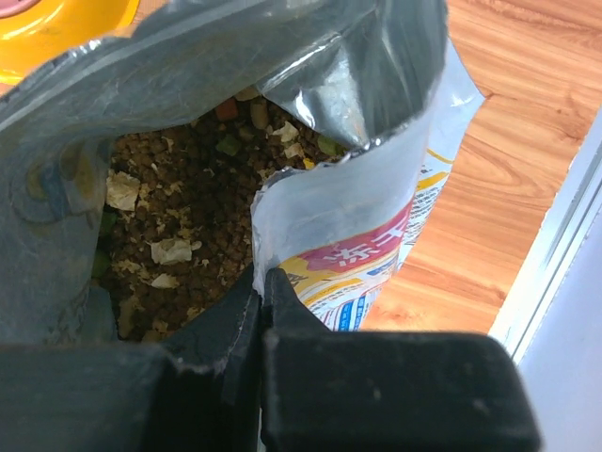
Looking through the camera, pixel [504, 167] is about 15.2in away.
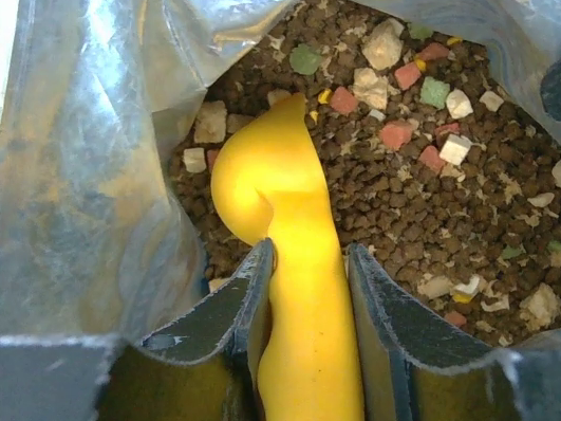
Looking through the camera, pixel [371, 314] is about 3.7in away.
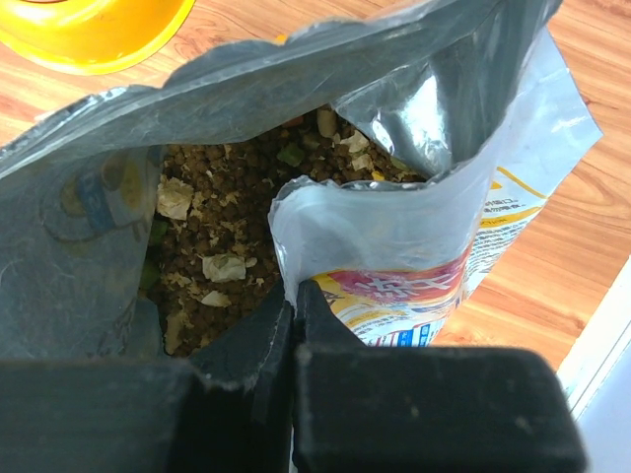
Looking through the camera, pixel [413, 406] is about 1.2in away.
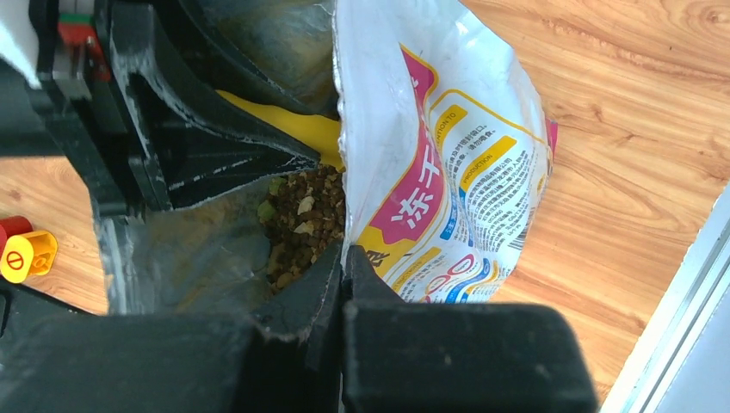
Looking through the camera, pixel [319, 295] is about 3.5in away.
